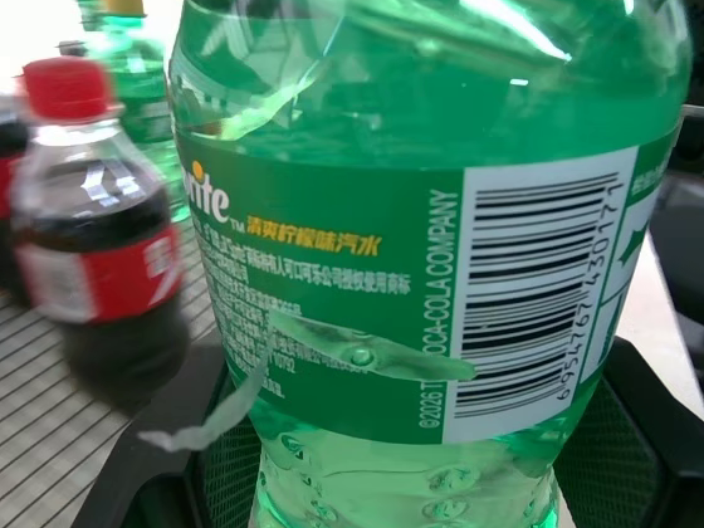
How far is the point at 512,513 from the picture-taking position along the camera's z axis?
71mm

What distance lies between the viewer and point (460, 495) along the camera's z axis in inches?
2.54

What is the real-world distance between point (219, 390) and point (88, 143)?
0.158m

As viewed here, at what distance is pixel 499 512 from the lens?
6.9cm

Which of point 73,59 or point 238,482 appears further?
point 73,59

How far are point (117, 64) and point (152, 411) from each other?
0.312 m

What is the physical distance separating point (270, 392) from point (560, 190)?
0.041 m

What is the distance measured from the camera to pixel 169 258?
21.5 centimetres

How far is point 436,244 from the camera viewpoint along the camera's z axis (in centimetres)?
5.2

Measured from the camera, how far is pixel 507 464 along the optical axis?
2.48 inches

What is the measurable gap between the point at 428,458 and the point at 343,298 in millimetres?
24

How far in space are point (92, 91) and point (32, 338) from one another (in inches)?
6.65

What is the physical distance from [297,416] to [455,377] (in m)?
0.020

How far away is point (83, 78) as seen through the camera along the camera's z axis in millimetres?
181

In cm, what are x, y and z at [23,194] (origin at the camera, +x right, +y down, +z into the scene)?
(-12.8, -2.7, 19.2)

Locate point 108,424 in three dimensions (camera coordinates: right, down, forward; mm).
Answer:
(-120, 79, 240)

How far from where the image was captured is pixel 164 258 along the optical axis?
0.211 meters

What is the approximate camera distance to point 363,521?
0.069 m

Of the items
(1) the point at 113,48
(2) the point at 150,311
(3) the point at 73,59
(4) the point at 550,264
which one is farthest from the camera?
(1) the point at 113,48

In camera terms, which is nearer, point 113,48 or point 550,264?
point 550,264

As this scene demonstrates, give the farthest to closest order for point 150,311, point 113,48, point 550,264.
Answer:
point 113,48 → point 150,311 → point 550,264

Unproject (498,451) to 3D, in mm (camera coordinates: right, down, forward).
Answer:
(18, 24, 61)

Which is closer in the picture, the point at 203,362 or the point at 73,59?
the point at 203,362
